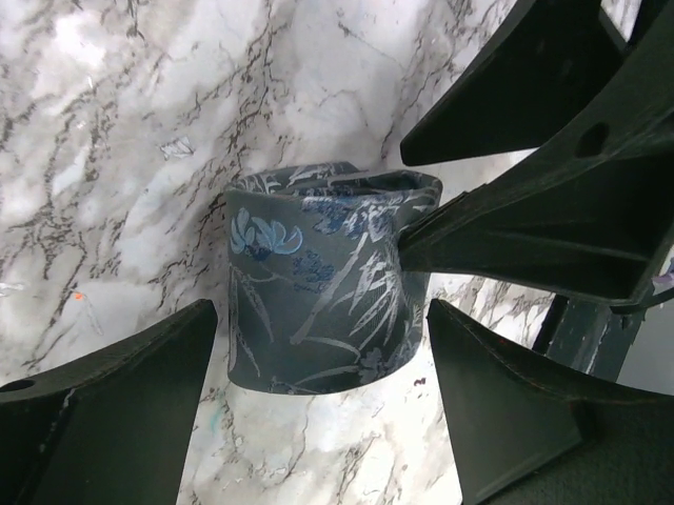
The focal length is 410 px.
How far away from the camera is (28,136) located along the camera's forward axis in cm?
13.5

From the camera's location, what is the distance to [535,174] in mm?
114

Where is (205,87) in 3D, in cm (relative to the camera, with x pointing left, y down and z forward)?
(5.4, -6.8, 16.4)

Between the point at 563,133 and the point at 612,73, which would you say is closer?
the point at 563,133

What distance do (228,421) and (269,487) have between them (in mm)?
44

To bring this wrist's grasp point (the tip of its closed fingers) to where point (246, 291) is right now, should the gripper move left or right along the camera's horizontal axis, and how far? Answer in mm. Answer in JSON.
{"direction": "left", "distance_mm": 24}

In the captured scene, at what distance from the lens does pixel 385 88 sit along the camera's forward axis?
212mm

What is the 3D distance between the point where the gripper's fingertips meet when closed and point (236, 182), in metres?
0.07

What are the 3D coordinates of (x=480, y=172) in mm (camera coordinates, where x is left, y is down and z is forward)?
(-88, -54, 258)

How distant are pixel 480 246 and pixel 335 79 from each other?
111mm

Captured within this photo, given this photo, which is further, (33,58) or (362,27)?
(362,27)

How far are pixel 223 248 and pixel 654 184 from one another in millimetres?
151

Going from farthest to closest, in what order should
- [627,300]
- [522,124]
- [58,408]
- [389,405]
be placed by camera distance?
[389,405]
[522,124]
[627,300]
[58,408]

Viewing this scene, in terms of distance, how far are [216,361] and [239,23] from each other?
14.2 centimetres

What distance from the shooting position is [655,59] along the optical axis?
0.288 ft

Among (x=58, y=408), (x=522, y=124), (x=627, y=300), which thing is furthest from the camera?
(x=522, y=124)

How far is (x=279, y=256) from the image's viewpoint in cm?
12.8

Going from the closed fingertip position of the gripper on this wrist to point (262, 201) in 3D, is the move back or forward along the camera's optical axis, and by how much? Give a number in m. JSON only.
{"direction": "back", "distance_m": 0.022}

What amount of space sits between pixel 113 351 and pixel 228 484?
0.404 feet

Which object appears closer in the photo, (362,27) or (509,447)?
(509,447)

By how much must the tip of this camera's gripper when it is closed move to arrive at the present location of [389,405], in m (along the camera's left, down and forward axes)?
(-0.035, 0.066, 0.088)

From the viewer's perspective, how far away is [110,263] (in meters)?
0.15

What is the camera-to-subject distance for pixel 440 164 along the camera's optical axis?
23.8cm

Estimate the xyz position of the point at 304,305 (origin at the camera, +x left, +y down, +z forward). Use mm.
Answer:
(11, 15, 131)

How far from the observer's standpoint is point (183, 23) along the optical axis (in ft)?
0.52

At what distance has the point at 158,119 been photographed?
0.16m

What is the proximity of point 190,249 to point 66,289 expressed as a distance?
45 millimetres
